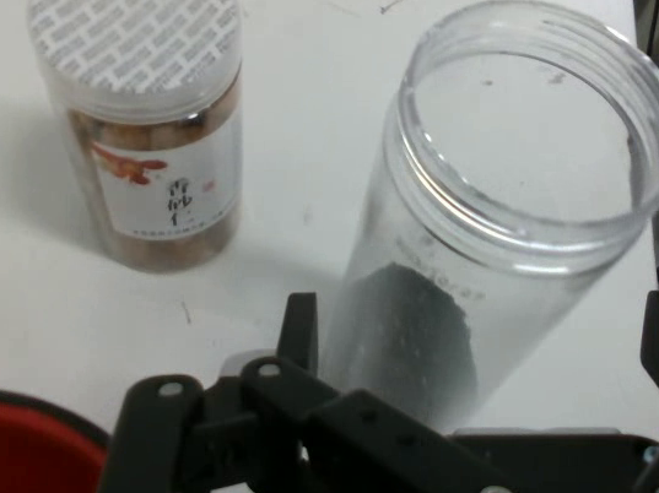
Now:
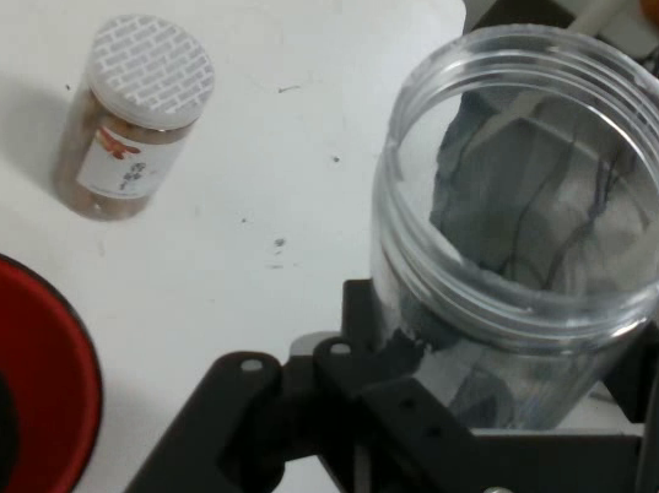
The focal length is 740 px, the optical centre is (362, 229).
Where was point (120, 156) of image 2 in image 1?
[144, 179]
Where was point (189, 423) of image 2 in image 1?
on the gripper
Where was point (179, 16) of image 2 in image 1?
out of view
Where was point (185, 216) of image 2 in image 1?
[293, 228]
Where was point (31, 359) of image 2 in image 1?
out of view
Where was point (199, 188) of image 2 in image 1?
[303, 182]
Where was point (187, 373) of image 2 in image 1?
hidden
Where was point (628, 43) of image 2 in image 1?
out of view
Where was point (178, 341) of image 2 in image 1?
hidden
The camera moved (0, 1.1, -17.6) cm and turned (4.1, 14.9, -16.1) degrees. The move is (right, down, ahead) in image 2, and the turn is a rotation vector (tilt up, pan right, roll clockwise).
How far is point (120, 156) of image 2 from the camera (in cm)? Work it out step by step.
Match in image 1: (144, 179)
Lens distortion: small
With the camera's turn undone = (144, 179) rotated by (-4.1, -14.9, 16.1) degrees = (-65, 135)
Parallax in x = -65 − 120 = -185 px
Pixels from centre = -65 − 362 = -427 px
Depth = (focal length × move right − pixels from centre × move ahead) / parallax = (740 × 0 − (-427) × (-17.6)) / (-185) = (0 − 7515.2) / (-185) = -7515.2 / (-185) = 40.6 cm
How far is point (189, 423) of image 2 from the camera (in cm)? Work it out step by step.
Match in image 1: it moves with the camera, so can't triangulate
Depth ≈ 12.0 cm
